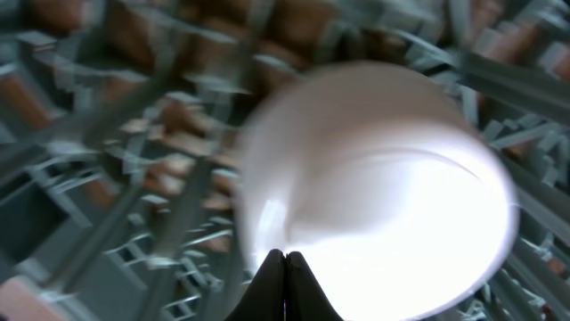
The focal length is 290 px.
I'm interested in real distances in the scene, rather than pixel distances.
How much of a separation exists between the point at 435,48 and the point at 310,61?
65 millimetres

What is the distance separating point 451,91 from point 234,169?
13.4 centimetres

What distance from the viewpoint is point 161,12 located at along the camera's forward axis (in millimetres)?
144

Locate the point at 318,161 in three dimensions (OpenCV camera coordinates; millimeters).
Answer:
(10, 0, 92)

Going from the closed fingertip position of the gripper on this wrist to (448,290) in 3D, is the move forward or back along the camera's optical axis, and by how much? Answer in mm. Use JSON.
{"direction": "forward", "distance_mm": 18}

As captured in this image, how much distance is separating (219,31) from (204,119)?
50 mm

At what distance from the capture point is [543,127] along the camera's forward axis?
0.170 metres

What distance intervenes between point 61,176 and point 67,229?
34mm

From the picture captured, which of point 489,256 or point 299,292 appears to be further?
point 489,256

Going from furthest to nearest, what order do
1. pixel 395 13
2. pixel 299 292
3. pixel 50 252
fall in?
pixel 50 252, pixel 395 13, pixel 299 292

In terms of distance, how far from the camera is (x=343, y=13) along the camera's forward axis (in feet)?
0.471

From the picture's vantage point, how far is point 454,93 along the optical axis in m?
0.161

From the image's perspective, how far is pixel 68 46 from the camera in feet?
0.457

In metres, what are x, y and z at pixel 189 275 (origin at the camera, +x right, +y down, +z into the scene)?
(-0.075, 0.089, 0.224)

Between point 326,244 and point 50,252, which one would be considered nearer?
point 326,244

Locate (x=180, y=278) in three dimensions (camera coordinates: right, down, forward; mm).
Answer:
(-82, 92, 225)

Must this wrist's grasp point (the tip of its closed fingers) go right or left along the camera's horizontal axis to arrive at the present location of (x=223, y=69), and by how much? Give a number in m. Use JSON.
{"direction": "left", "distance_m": 0.034}

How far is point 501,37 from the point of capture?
151 millimetres

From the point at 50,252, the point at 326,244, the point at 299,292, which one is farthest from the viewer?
the point at 50,252

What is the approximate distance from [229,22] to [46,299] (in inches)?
7.10

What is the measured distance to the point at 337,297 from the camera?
110 mm

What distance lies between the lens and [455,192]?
9.4cm

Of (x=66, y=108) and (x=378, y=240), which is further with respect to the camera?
(x=66, y=108)

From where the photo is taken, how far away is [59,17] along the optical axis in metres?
0.146

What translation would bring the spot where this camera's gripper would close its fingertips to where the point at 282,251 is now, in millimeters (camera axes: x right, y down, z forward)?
(0, -2, 6)

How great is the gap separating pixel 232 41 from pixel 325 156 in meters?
0.095

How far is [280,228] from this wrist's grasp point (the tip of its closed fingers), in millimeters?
12
